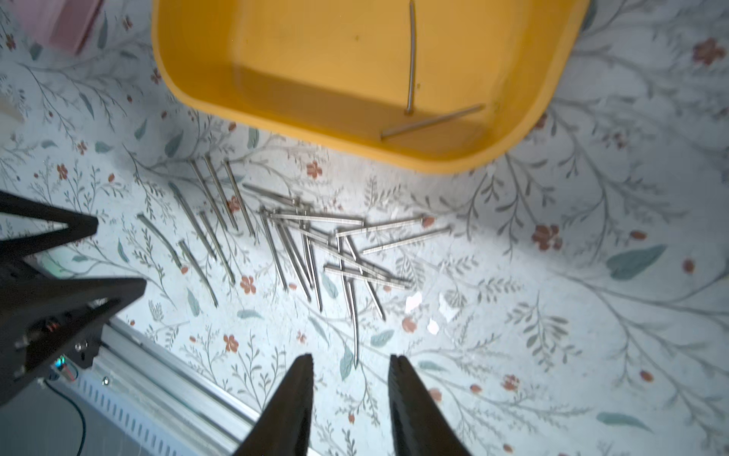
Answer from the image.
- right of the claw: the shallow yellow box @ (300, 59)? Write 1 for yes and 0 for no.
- 0
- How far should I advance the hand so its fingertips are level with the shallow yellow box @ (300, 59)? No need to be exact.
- About 19 centimeters along the axis.
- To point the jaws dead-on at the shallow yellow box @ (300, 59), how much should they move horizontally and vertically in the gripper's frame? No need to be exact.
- Go 5 centimeters left and 11 centimeters up.
